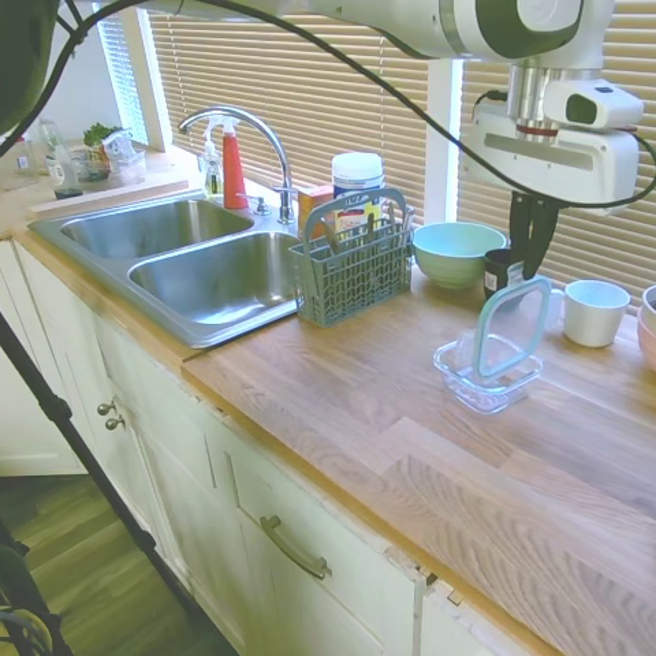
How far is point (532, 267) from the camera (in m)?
0.61
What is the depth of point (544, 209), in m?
0.56
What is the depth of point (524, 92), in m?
0.50
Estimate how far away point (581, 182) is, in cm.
51.0
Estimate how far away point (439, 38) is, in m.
0.46
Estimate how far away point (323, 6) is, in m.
0.44
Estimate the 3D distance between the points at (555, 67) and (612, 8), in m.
0.07
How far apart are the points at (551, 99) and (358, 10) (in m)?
0.19
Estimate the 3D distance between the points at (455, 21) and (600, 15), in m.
0.14
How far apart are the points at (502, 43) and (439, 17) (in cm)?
6.3
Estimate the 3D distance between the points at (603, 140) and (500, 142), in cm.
13.2
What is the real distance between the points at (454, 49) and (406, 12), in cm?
5.7
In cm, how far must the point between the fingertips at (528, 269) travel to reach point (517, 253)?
2.5
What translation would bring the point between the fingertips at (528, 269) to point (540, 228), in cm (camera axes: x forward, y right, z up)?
-4.6, 0.2, 3.9
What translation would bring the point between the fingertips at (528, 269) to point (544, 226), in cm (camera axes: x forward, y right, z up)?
-4.8, 0.6, 4.2
